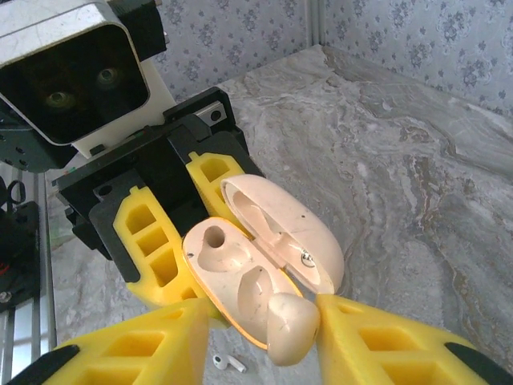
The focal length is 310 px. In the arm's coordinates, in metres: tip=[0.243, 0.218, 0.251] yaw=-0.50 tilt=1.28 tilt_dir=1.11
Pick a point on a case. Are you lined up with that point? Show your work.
Case: pixel (239, 269)
Where the gripper would land if lowered straight down: (261, 312)
Gap right in the picture ~ -0.007 m
Gap up in the picture ~ 0.012 m
Picture right, in the arm's axes = (cos(yaw), sin(yaw)) = (cos(-0.50), sin(-0.50)) = (0.878, -0.479)
Picture up, in the arm's axes = (-sin(yaw), cos(yaw)) = (0.479, 0.878)
Move = gap right * picture right + gap up * picture up = -0.007 * (0.878, -0.479) + 0.012 * (0.479, 0.878) = (0.000, 0.014) m
New position = tip + move = (0.243, 0.218) + (0.000, 0.014) = (0.243, 0.232) m
Length of the move = sqrt(0.000**2 + 0.014**2) = 0.014 m
Lined up (within 0.02 m)? 0.014 < 0.02, so yes
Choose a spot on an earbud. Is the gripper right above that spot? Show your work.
Earbud: pixel (221, 360)
Where the gripper would land if lowered straight down: (261, 312)
Gap right in the picture ~ -0.067 m
Gap up in the picture ~ 0.067 m, ignoring height (the point only appears below the landing spot because of the viewpoint)
Picture right, in the arm's axes = (cos(yaw), sin(yaw)) = (cos(-0.50), sin(-0.50)) = (0.878, -0.479)
Picture up, in the arm's axes = (-sin(yaw), cos(yaw)) = (0.479, 0.878)
Move = gap right * picture right + gap up * picture up = -0.067 * (0.878, -0.479) + 0.067 * (0.479, 0.878) = (-0.027, 0.091) m
New position = tip + move = (0.243, 0.218) + (-0.027, 0.091) = (0.216, 0.309) m
Length of the move = sqrt((-0.027)**2 + 0.091**2) = 0.095 m
Lined up (within 0.02 m)? 0.095 >= 0.02, so no
